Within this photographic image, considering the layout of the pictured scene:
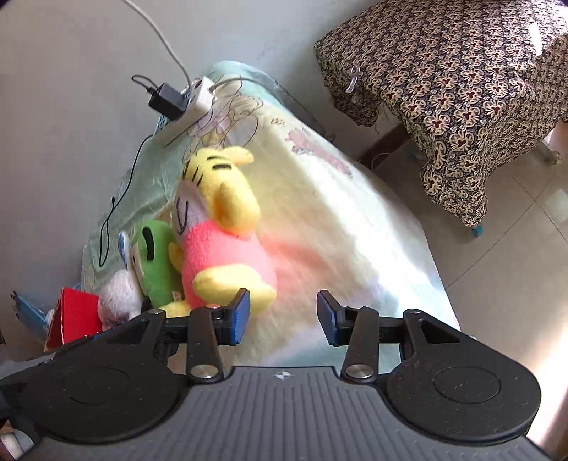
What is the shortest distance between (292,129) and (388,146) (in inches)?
32.48

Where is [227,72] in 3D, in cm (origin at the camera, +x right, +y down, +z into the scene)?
(-11.7, -32.0, 46.5)

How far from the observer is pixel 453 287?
0.746m

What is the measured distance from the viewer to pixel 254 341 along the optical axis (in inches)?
9.05

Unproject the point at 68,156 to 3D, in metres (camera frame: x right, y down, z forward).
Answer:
(-0.571, -0.194, 0.509)

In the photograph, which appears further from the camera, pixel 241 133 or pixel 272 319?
pixel 241 133

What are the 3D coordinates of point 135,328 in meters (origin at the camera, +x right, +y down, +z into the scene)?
(-0.050, 0.033, 0.074)

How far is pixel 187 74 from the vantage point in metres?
0.499

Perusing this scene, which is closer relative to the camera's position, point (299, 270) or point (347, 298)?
point (347, 298)

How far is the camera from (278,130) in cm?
31.3

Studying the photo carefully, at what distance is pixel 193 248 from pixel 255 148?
0.539 feet

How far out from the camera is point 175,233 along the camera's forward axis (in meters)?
0.250

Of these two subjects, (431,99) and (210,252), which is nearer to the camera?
(210,252)

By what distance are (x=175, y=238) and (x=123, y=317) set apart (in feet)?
0.402

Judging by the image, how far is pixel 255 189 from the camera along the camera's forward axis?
0.294m

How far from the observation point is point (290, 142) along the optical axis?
0.296 m

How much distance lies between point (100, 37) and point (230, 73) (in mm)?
327

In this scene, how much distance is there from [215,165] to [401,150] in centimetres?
98.8

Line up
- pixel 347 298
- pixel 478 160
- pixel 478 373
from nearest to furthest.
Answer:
pixel 478 373
pixel 347 298
pixel 478 160

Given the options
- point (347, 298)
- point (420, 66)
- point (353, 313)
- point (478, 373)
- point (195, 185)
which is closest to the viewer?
point (478, 373)

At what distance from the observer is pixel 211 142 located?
0.387 m

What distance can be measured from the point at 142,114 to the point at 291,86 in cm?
40.5

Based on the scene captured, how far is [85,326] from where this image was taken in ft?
1.016
